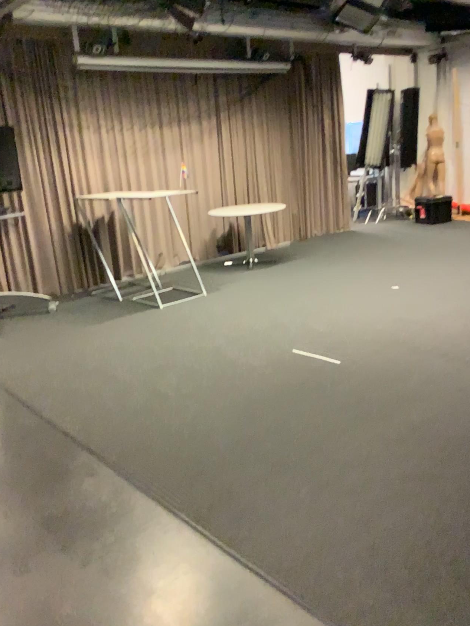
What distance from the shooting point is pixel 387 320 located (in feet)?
15.9

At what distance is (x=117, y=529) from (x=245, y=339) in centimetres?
242

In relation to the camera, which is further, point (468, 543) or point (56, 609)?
point (468, 543)

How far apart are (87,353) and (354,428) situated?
91.7 inches

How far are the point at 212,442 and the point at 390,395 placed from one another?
112 centimetres

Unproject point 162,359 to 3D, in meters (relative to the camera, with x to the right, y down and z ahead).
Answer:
(-0.54, 0.35, 4.40)

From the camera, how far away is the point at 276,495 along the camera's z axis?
2590mm

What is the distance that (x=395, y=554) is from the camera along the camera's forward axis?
218 centimetres

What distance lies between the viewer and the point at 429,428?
10.0 ft

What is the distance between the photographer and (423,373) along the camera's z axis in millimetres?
3752

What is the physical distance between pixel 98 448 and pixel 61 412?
0.59m

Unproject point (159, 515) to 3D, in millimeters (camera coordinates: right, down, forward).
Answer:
(-322, 860, 2539)

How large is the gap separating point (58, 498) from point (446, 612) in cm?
169

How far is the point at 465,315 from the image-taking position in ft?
15.3

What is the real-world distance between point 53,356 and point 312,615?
316cm

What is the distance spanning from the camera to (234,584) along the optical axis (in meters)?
2.09

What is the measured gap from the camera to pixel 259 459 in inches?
114

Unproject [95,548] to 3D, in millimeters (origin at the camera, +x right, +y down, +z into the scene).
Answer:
(-548, 924, 2348)

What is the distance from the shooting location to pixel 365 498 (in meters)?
2.52
